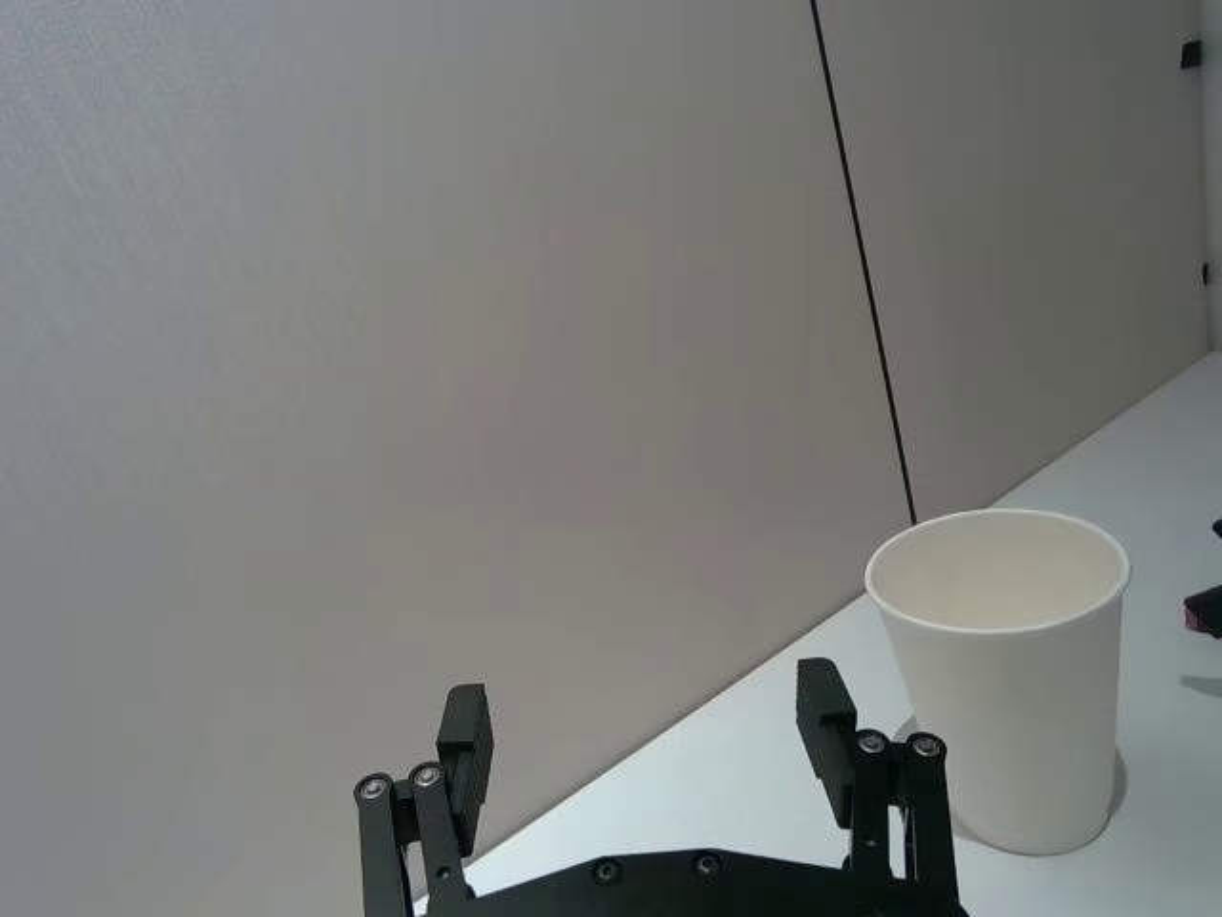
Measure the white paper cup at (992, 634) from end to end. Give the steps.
Physical size ≈ 13.0 cm
Endpoints: (977, 836), (1002, 510)
Size in pixels = √((1002 − 977)² + (836 − 510)²) = 327 px
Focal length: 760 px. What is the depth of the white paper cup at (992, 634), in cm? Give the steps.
Depth = focal length × physical size / size in pixels = 760 × 13.0 / 327 = 30.2 cm
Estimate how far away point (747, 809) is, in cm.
35.3
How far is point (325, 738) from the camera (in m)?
0.321
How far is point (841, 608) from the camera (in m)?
0.478
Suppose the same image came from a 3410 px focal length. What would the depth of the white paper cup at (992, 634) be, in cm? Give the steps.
Depth = focal length × physical size / size in pixels = 3410 × 13.0 / 327 = 135.6 cm
